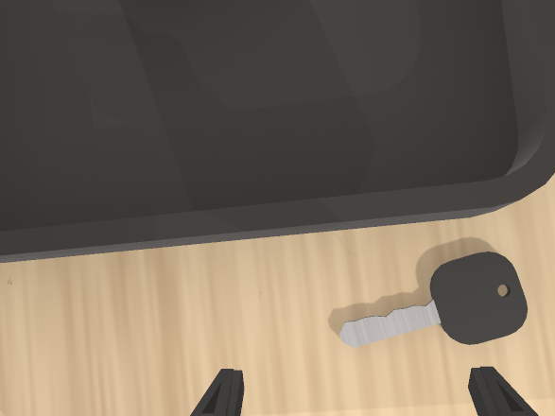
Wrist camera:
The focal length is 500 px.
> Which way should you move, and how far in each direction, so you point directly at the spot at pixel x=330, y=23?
0.5 centimeters to the left, 6.7 centimeters up
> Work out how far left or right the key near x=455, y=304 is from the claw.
3.6 centimeters to the right
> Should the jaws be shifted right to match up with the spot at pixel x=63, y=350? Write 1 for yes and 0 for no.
0
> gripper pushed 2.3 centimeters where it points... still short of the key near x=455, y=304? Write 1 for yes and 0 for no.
1
